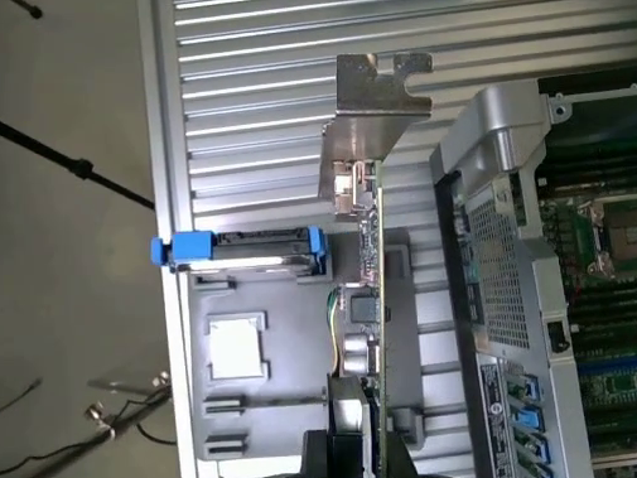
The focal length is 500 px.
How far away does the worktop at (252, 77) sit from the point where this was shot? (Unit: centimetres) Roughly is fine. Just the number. 51
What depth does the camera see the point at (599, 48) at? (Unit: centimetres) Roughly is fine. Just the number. 51
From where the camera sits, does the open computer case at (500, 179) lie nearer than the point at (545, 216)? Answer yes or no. Yes
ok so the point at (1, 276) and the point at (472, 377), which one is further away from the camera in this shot point at (1, 276)
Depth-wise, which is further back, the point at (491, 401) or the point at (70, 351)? point at (70, 351)
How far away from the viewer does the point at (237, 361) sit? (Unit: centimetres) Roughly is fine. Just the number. 46
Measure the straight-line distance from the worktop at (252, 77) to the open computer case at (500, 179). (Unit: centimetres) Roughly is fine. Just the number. 29
